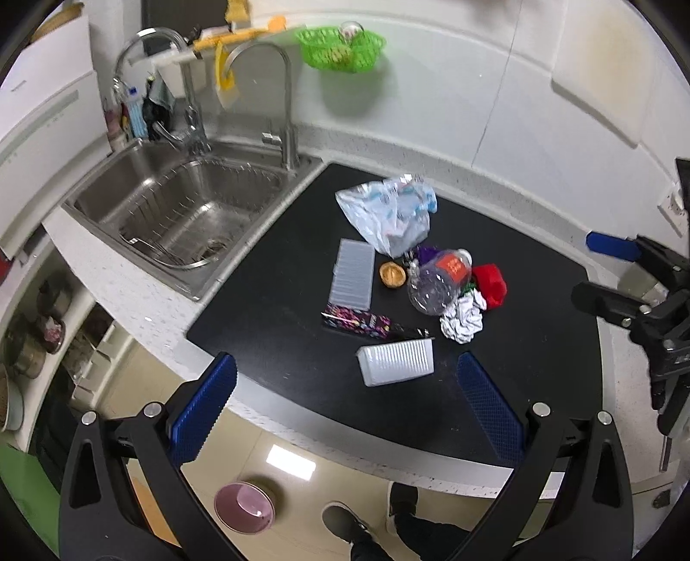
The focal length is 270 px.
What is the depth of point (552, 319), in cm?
34.6
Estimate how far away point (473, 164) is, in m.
0.470
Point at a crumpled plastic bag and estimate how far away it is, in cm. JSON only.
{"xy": [388, 212], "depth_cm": 37.7}
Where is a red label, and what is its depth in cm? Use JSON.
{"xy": [452, 267], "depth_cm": 29.1}
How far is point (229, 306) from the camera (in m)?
0.318
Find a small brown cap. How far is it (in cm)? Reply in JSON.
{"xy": [393, 274], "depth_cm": 35.7}
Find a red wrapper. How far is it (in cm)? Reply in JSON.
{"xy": [490, 281], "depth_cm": 31.4}
